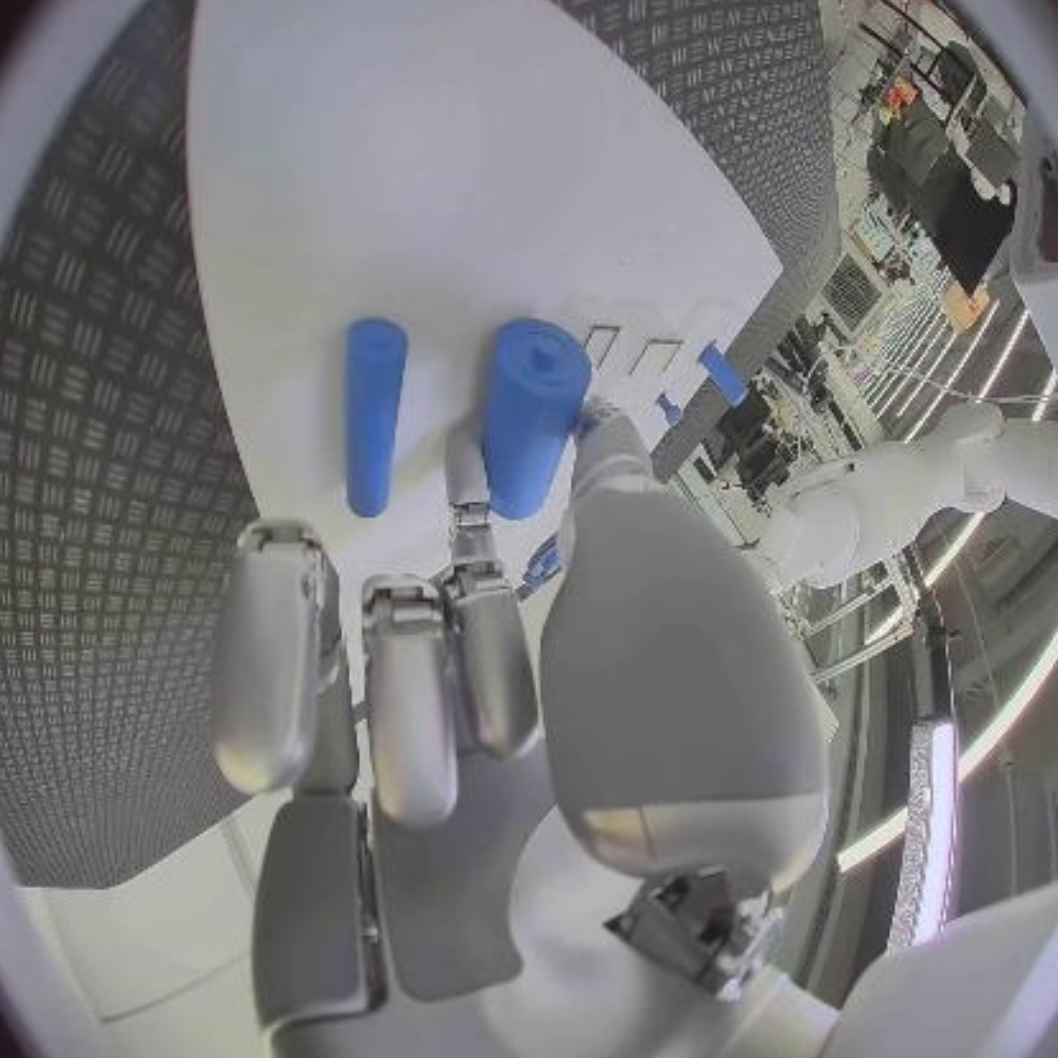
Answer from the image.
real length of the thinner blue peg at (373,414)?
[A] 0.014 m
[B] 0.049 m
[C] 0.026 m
B
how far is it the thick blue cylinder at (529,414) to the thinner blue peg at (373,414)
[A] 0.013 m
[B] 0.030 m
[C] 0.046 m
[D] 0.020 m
C
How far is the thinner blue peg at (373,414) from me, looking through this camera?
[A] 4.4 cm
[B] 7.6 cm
B
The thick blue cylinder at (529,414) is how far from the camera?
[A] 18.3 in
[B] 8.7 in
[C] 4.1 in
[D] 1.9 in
C
